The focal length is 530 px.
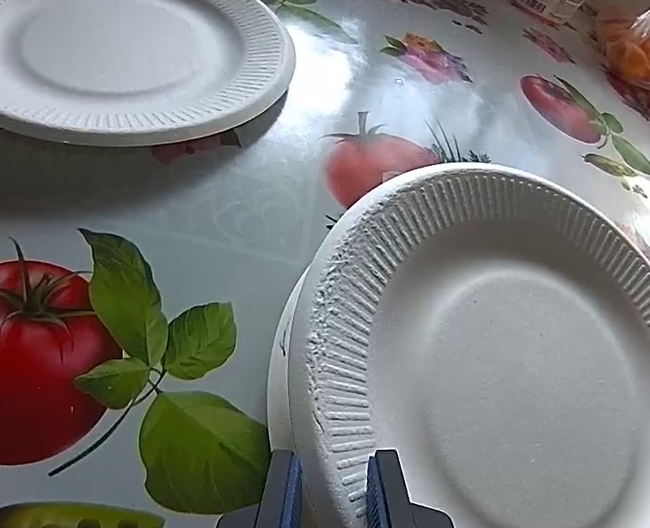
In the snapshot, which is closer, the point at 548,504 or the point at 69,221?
the point at 548,504

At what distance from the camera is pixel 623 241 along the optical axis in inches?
7.81

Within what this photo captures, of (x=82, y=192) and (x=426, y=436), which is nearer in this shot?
(x=426, y=436)

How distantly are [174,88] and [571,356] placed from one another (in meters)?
0.198

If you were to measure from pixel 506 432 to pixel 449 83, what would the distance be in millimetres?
215

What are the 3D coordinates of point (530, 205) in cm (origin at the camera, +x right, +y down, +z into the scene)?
(7.8, -2.4, 19.3)

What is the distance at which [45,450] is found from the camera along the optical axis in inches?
4.86

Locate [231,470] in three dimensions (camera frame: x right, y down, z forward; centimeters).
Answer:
(-2.6, 5.7, 13.6)

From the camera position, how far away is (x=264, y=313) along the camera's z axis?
0.557 feet

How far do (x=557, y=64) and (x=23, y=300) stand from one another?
420 millimetres

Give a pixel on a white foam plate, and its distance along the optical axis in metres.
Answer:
(515, 383), 0.168 metres

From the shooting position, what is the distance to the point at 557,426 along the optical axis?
0.164 meters

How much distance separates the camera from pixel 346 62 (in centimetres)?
27.7

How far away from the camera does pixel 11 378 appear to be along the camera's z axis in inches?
5.19

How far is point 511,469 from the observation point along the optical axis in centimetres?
15.0

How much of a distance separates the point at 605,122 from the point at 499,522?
1.082 feet

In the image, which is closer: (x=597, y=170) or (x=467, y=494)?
(x=467, y=494)

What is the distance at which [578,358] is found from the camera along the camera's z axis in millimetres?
182
